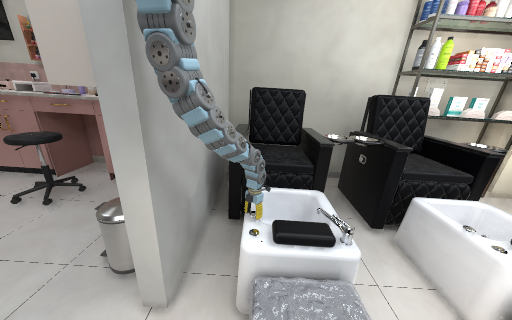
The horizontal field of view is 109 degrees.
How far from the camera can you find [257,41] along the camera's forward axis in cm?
198.8

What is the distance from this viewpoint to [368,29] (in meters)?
1.926

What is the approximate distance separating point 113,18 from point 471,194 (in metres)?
2.230

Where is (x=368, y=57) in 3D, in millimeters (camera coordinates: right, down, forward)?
(1220, -1112, 2010)

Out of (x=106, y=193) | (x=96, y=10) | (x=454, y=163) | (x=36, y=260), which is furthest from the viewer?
(x=106, y=193)

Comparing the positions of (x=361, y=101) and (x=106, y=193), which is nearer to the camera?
(x=106, y=193)

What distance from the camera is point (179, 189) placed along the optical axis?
93.7cm

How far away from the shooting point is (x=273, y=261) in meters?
0.773

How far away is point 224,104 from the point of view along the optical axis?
1.963 metres

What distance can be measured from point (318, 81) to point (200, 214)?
1.861 metres

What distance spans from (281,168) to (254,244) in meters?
0.647

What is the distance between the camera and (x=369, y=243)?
1370 mm

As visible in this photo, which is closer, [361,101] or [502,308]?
[502,308]

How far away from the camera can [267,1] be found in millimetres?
1871

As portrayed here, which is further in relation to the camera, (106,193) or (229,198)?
(106,193)

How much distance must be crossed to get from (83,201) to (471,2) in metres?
3.838

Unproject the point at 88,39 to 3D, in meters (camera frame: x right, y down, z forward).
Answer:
(-0.470, -0.338, 0.521)

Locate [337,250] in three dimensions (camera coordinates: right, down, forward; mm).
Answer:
(346, 384, 786)

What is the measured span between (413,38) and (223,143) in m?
2.519

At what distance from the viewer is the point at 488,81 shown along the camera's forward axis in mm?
2056

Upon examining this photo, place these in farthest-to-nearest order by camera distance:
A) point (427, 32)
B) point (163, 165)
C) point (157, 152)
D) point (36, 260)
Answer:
1. point (427, 32)
2. point (36, 260)
3. point (163, 165)
4. point (157, 152)

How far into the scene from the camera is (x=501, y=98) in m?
2.099

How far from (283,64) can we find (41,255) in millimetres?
2469
